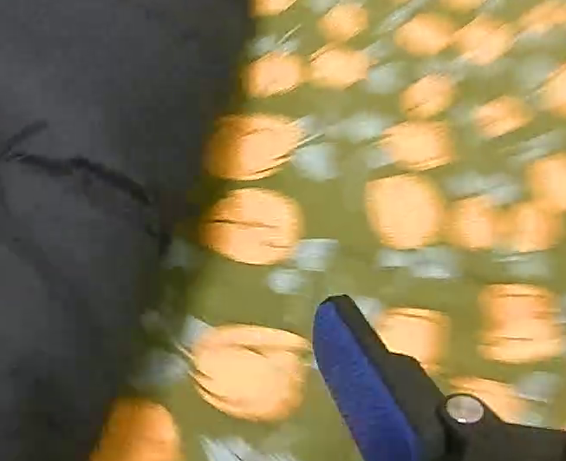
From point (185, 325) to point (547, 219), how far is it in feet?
0.704

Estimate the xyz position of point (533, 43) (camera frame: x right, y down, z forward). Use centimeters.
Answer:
(20.7, -13.3, 37.1)

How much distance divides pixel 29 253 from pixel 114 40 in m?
0.101

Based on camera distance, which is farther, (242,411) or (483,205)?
(483,205)

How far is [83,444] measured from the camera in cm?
15.4

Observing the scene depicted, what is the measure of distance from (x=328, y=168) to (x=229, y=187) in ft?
0.190

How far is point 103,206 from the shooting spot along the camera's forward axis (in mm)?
169

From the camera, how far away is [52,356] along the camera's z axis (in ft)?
0.469

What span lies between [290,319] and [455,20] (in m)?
0.275

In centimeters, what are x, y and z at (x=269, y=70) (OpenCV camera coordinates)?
(-0.7, -10.4, 34.1)

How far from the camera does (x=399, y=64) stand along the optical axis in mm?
349

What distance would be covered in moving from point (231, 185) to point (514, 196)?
0.168m

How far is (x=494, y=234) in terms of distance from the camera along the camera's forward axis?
0.283 meters

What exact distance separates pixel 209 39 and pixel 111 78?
0.209ft

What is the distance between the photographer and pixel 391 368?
98mm

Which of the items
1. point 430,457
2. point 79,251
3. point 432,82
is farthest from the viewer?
point 432,82

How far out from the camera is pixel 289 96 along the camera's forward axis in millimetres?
328

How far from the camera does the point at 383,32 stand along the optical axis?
367 millimetres

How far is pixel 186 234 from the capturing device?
0.264 m

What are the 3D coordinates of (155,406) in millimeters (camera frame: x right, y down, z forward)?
(-51, 77, 217)

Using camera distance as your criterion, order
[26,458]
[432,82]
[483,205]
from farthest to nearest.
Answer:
[432,82], [483,205], [26,458]

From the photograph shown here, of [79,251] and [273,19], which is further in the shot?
[273,19]

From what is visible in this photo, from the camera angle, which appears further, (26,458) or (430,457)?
(26,458)
